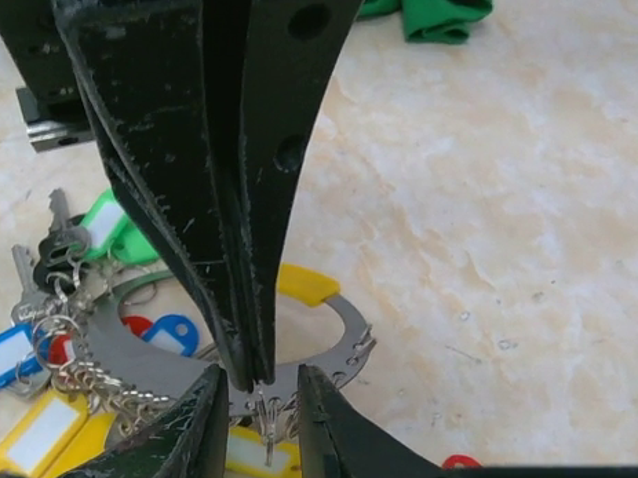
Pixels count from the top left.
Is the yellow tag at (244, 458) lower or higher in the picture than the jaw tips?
Lower.

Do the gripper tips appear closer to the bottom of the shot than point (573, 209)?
Yes.

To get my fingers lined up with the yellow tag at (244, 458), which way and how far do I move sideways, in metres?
Left by 0.011 metres.

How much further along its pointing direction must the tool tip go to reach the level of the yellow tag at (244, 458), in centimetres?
Roughly 1.7 centimetres.

